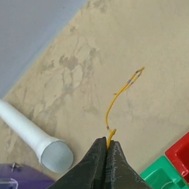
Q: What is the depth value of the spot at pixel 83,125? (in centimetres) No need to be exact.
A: 43 cm.
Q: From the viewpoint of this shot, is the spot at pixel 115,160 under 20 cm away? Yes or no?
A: Yes.
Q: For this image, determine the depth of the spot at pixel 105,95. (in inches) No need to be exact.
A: 17 in.
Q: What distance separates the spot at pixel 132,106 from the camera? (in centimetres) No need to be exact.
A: 39 cm.
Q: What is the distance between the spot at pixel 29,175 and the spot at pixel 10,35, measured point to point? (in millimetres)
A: 277 mm.
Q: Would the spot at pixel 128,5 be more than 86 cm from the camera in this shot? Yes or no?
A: No.
